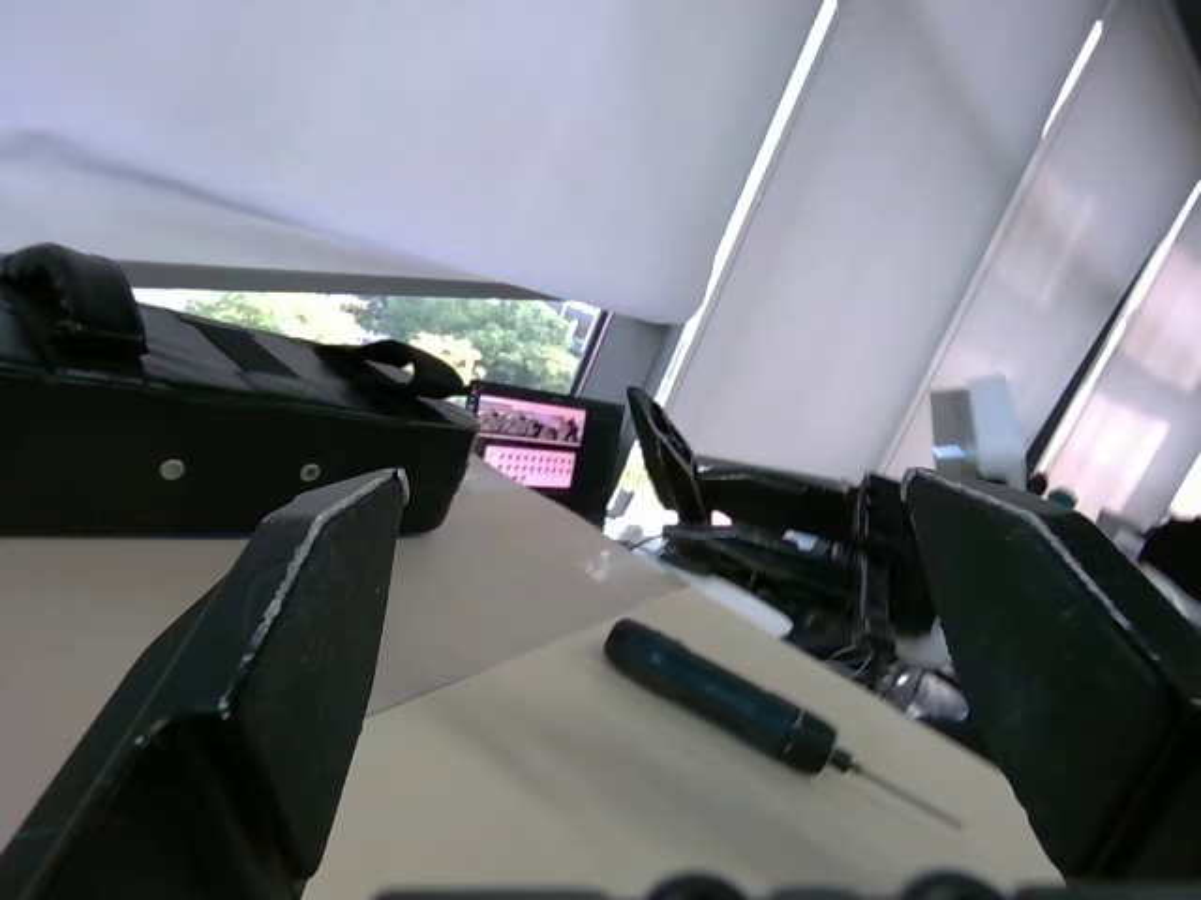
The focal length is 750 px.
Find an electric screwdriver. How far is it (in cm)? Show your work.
Pixel: (730, 700)
Endpoints: (770, 757), (798, 705)
Apparent span = √((798 - 770)² + (757 - 705)²) = 59 px
Real span ≈ 3.8 cm
Distance from the camera = focal length × real span / apparent span = 750 × 3.8 / 59 = 48.3 cm
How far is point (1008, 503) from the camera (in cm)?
8.0
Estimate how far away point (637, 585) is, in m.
0.675
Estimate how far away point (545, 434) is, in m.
1.139
